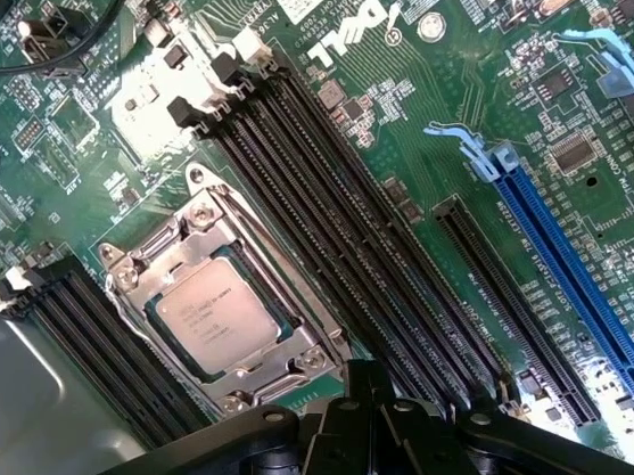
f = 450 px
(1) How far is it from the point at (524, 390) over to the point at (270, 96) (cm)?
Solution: 13.8 cm
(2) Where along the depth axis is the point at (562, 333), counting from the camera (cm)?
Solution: 15.0 cm
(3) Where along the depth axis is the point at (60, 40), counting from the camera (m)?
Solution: 0.161 m
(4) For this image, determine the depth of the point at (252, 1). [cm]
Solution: 14.6 cm
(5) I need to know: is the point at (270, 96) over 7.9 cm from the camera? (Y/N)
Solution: Y
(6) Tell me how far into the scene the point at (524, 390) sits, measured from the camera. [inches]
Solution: 6.3 in
